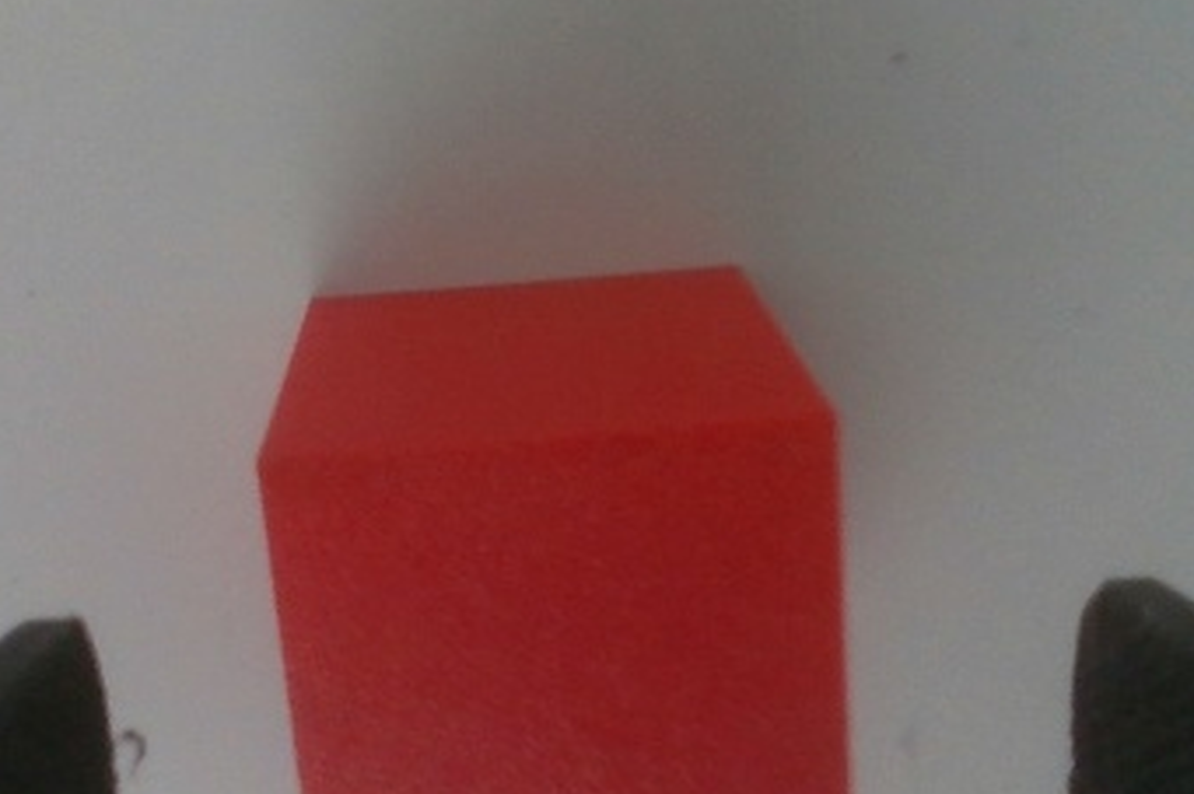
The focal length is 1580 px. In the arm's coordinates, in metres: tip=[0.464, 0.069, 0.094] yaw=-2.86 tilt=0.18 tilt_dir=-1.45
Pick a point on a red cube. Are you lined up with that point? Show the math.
Red cube: pixel (554, 442)
Where the gripper would land: (608, 655)
Error right in the picture ~ -0.003 m
Error up in the picture ~ 0.019 m
Picture right, in the arm's axes = (cos(yaw), sin(yaw)) = (cos(-2.86), sin(-2.86)) = (-0.961, -0.278)
Picture up, in the arm's axes = (-sin(yaw), cos(yaw)) = (0.278, -0.961)
Move = error right * picture right + error up * picture up = -0.003 * (-0.961, -0.278) + 0.019 * (0.278, -0.961) = (0.008, -0.017) m
New position = tip + move = (0.464, 0.069) + (0.008, -0.017) = (0.472, 0.052) m
Length of the move = sqrt(0.008**2 + (-0.017)**2) = 0.019 m
Lined up (within 0.02 m)? 0.019 < 0.02, so yes
